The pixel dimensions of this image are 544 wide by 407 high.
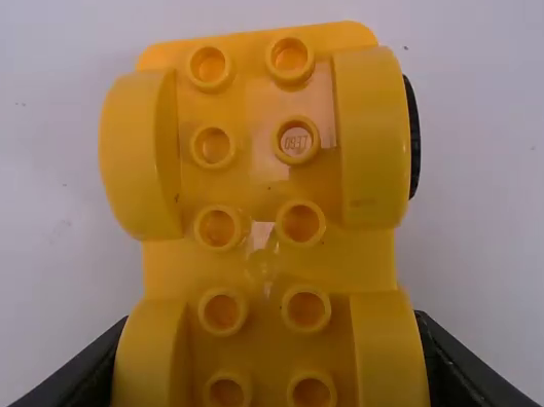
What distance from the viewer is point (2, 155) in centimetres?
11.3

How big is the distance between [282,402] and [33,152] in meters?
0.09

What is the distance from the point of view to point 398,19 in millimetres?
100

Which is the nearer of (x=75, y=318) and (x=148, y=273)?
(x=148, y=273)

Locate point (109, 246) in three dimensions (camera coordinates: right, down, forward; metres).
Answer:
(-0.045, 0.012, 0.112)

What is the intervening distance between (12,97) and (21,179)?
0.02 m

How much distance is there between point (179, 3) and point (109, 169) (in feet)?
0.19

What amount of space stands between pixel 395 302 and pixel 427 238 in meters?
0.03

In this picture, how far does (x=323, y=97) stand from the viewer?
0.08 metres

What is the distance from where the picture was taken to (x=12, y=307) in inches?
4.59

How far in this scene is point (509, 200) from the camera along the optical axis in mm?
101

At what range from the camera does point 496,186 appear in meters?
0.10

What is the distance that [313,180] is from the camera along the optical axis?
3.06 inches

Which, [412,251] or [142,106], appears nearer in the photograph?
[142,106]

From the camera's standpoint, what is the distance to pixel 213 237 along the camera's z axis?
0.08 m

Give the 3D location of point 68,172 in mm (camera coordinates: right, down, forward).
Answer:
(-57, -9, 112)

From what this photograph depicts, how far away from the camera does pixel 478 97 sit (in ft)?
0.33

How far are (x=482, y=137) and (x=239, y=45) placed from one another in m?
0.07

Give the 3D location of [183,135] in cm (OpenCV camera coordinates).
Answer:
(-1.8, -1.4, 7.9)

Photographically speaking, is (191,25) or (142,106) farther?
(191,25)

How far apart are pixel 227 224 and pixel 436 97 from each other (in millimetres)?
63
